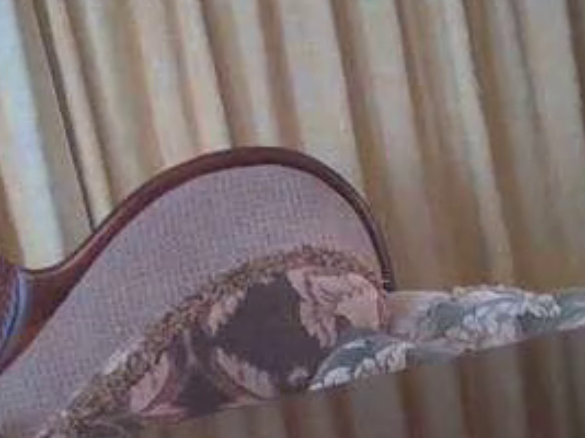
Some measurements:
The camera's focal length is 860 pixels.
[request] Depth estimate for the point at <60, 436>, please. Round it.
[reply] 138cm.
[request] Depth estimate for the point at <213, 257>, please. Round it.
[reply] 168cm.
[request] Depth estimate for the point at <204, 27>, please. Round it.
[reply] 234cm.
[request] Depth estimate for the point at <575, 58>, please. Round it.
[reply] 261cm.
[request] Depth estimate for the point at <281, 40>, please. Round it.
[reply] 241cm.
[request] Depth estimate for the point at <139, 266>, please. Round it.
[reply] 168cm.
